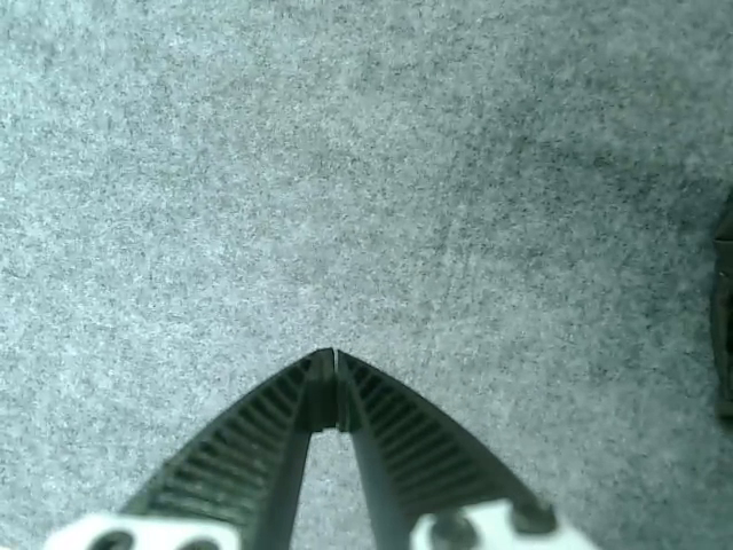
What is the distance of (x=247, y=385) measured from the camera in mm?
265

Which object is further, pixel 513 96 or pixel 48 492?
pixel 48 492

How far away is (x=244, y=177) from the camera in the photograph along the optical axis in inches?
9.89

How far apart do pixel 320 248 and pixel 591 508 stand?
0.598 ft

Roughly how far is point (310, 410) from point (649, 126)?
202 mm

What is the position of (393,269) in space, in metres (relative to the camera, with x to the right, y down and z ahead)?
(0.014, -0.003, 0.249)

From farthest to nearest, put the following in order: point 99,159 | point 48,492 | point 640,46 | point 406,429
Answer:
1. point 48,492
2. point 99,159
3. point 640,46
4. point 406,429

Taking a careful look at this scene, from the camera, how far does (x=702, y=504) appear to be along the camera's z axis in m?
0.247

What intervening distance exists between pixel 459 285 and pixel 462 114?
7.9 centimetres

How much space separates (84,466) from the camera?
281mm

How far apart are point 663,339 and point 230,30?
0.247 metres

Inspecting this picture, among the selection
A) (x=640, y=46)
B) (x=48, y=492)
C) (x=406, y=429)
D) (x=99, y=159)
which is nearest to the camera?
(x=406, y=429)

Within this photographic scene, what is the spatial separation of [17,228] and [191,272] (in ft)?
0.312

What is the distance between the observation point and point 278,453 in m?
0.091

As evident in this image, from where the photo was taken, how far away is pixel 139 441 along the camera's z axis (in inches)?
10.85

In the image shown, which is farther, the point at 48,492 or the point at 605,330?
the point at 48,492

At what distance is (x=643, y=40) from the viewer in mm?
225

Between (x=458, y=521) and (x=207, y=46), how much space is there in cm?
23.9

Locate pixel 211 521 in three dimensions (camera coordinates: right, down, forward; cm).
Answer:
(-2.2, 3.5, 7.4)

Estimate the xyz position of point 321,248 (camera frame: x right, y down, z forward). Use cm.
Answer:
(-2.1, -1.4, 25.1)

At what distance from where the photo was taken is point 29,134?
260 mm

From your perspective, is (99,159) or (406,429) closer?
(406,429)

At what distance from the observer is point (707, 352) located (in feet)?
0.785
